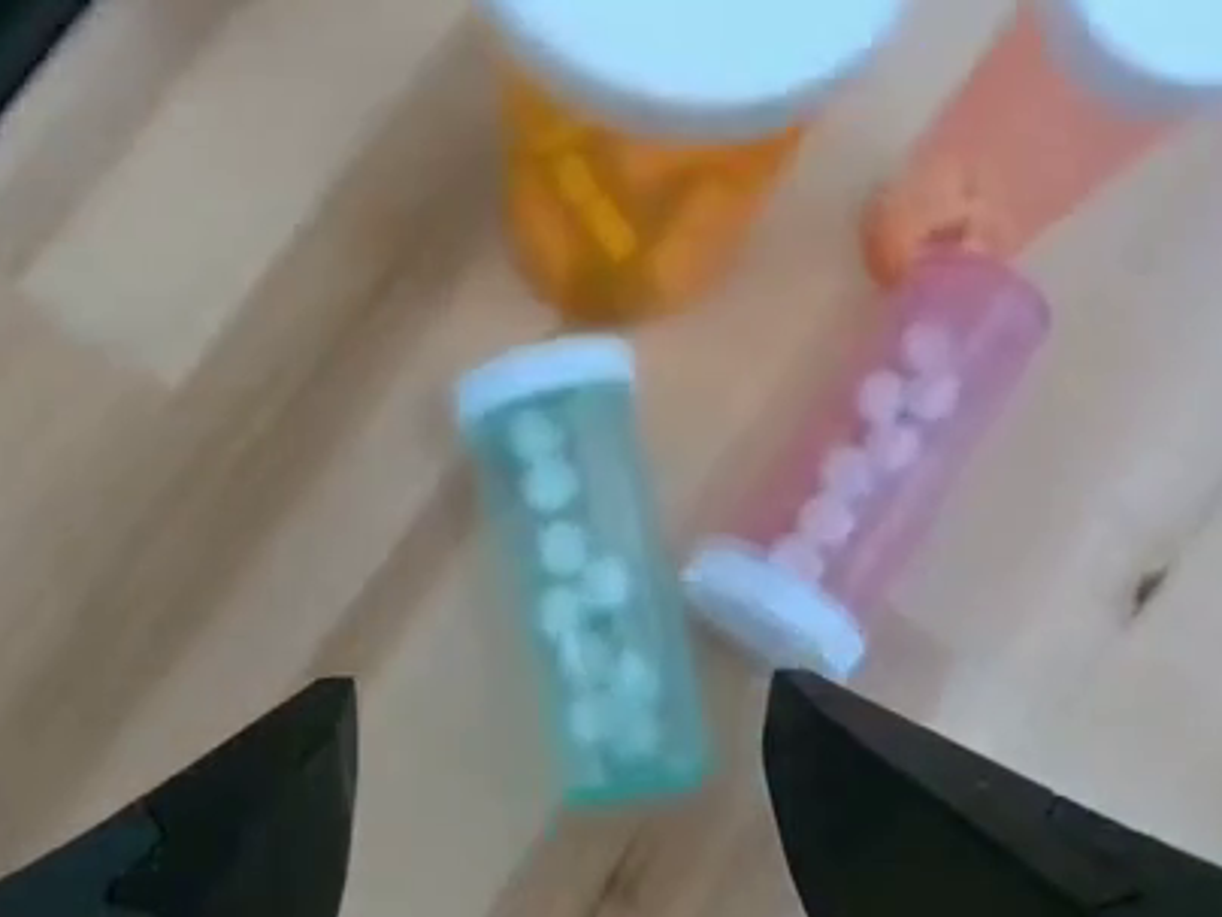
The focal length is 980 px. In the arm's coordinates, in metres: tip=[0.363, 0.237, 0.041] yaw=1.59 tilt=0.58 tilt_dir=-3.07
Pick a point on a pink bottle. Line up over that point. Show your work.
Pink bottle: pixel (869, 455)
Where the gripper would land: (555, 726)
Gap right in the image: about 0.047 m
Gap up in the image: about 0.038 m
Image right, in the arm's axes = (cos(yaw), sin(yaw)) = (cos(1.59), sin(1.59)) = (-0.019, 1.000)
Image up, in the arm's axes = (-sin(yaw), cos(yaw)) = (-1.000, -0.019)
Move = gap right * image right + gap up * image up = 0.047 * (-0.019, 1.000) + 0.038 * (-1.000, -0.019) = (-0.039, 0.046) m
Goal = tip + move = (0.363, 0.237) + (-0.039, 0.046) = (0.324, 0.283) m
Distance to move = sqrt((-0.039)^2 + 0.046^2) = 0.060 m
Lined up to begin with (within 0.02 m)? 0.060 >= 0.02, so no
